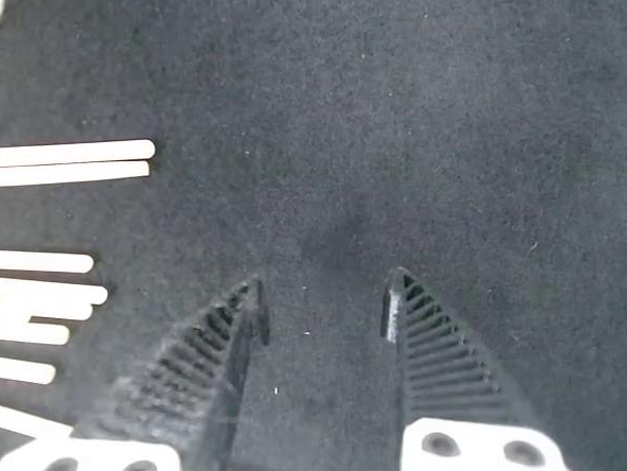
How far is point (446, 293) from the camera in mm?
167

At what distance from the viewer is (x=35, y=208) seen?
15.9 centimetres

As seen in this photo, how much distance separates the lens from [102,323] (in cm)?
16.1

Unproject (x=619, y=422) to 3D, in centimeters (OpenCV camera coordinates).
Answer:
(10.6, 6.5, 17.0)

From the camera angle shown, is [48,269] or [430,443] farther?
[48,269]

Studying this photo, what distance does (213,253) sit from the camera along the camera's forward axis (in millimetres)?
162

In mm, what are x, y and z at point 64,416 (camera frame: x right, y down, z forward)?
(-84, 60, 161)

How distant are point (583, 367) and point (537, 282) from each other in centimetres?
3.3

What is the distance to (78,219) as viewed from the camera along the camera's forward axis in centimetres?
15.9

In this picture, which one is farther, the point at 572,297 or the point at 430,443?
the point at 572,297

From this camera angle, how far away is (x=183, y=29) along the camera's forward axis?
15.9 cm

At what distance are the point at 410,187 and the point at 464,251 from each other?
2.9 cm

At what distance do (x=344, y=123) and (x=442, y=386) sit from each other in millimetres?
97

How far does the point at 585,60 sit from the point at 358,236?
3.81 inches

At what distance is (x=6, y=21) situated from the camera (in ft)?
0.514

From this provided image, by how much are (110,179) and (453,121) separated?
0.117 metres

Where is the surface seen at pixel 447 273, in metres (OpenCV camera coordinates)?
(0.046, 0.013, 0.166)

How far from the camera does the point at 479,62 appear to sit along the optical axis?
0.534 ft

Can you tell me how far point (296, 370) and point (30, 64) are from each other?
0.136 meters

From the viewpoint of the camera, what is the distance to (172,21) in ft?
0.520

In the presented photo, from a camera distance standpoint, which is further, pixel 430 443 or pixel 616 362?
pixel 616 362
